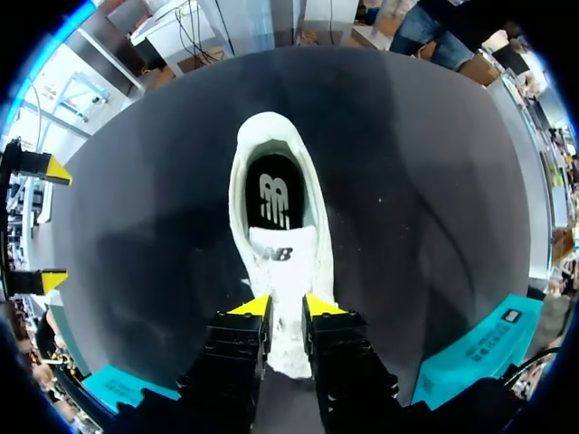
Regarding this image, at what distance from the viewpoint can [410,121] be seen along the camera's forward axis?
24.7 cm

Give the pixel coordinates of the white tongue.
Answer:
(282,262)

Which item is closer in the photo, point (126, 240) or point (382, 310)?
point (382, 310)

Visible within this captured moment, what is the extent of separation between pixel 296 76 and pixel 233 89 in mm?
109

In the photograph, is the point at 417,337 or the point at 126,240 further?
the point at 126,240

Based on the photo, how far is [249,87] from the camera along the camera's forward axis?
0.259 metres

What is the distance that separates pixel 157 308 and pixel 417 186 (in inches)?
18.02

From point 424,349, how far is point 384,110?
423 millimetres

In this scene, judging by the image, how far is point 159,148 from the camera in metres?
0.258

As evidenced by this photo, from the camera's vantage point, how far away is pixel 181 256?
244mm

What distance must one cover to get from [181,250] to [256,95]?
26.6cm

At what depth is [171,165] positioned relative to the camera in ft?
0.836

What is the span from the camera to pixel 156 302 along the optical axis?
0.241m

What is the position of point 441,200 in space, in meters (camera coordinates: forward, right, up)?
(0.236, 0.248, 0.034)

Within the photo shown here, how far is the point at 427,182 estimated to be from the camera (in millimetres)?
239

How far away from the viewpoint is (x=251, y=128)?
14.0 centimetres

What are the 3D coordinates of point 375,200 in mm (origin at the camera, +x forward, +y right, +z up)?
(241, 119, 29)
